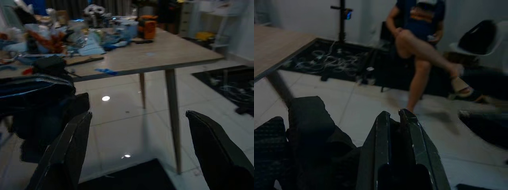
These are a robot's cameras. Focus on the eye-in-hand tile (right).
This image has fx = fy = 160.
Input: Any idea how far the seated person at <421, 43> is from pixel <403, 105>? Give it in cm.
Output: roughly 54.5 cm
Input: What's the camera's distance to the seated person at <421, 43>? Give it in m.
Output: roughly 1.056 m
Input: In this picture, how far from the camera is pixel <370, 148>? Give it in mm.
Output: roughly 72 mm
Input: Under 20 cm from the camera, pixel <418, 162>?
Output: yes
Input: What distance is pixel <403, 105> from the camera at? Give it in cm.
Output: roughly 138.0 cm
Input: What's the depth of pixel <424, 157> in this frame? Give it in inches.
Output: roughly 2.6 in
